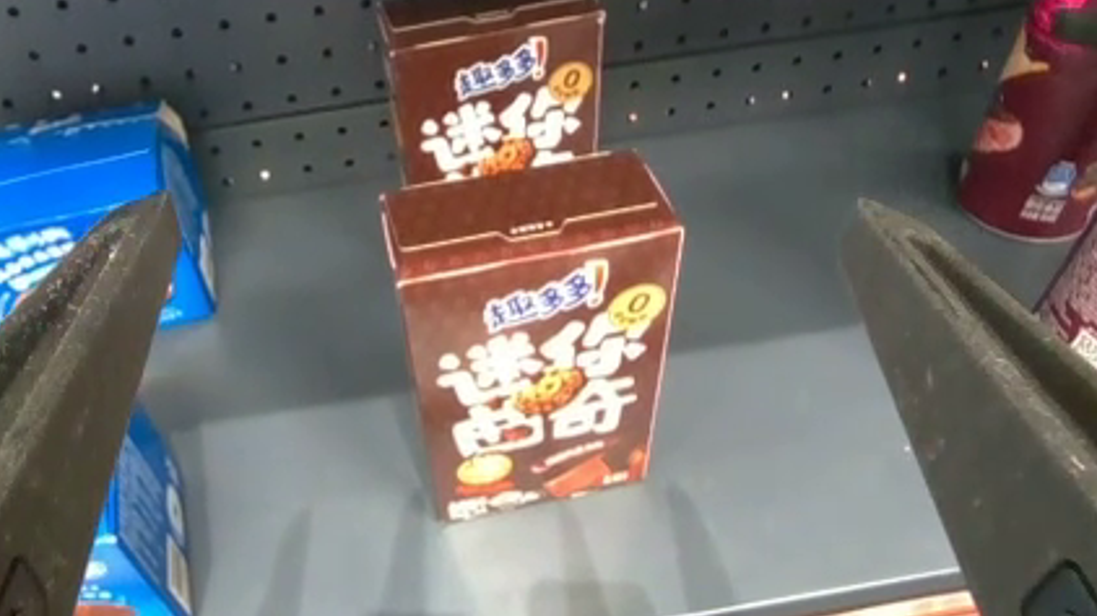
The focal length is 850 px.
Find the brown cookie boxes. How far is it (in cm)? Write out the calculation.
Location: (534, 328)
Opposite edges: (410, 358), (671, 310)
Size in the image = sqrt((671 - 410)^2 + (358 - 310)^2) = 265 px
True size ≈ 9.6 cm
Distance = focal length * true size / size in the image = 850 * 9.6 / 265 = 30.8 cm
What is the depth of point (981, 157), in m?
0.447
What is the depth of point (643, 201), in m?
0.289
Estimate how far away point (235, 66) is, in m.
0.477
